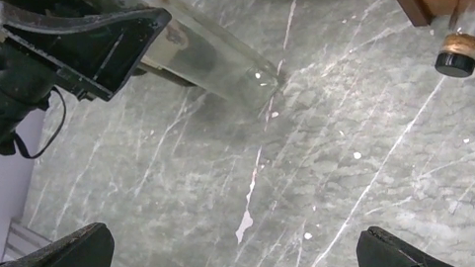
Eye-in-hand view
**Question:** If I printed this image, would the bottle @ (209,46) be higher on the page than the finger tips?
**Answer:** Yes.

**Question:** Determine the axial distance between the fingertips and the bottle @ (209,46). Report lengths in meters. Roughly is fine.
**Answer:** 0.29 m.

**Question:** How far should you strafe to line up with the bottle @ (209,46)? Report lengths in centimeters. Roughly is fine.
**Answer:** 4 cm left.

